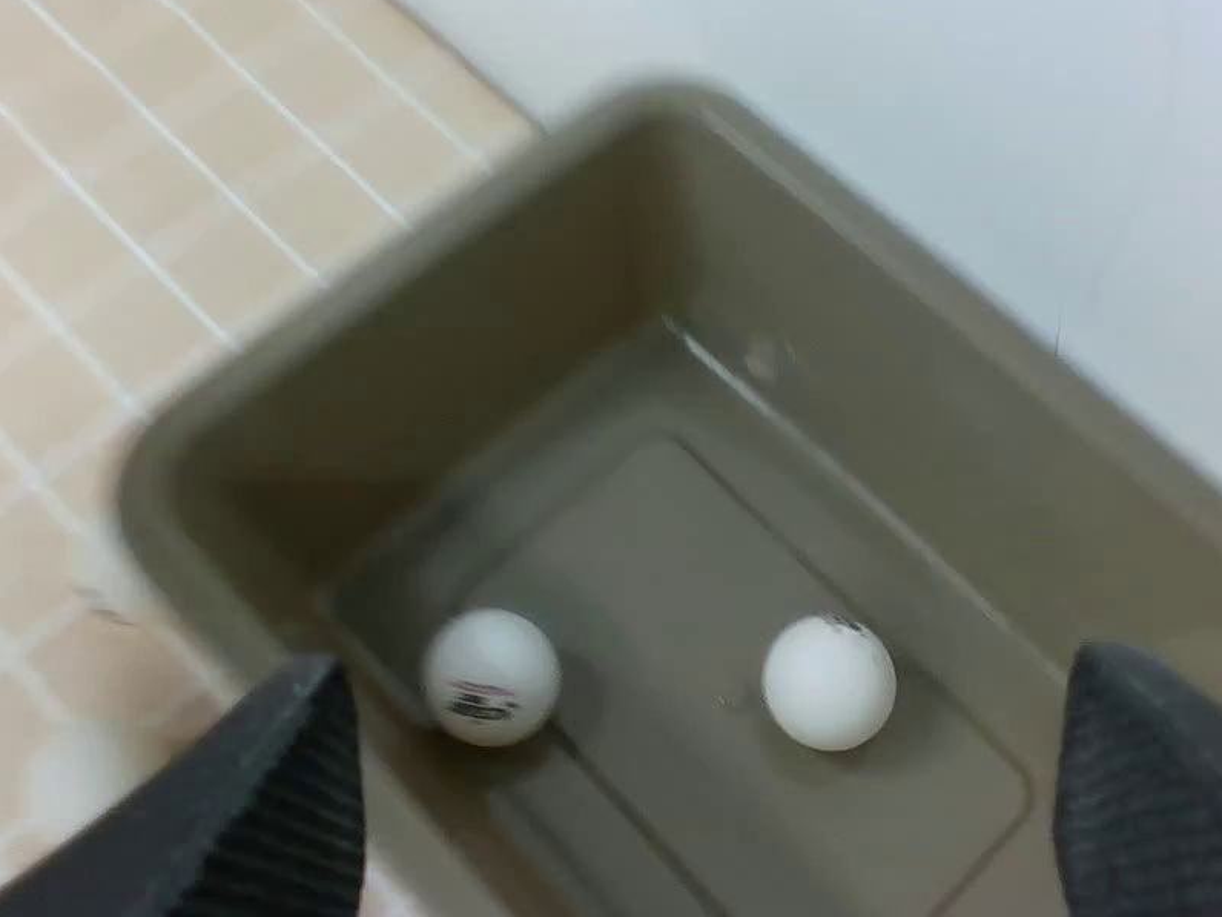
Q1. How much jaw opening does the ball at (490, 658) require, in m?
A1. 0.040 m.

Q2. How far does the ball at (490, 658) lie from the point of view of this shot, in m?
A2. 0.404 m.

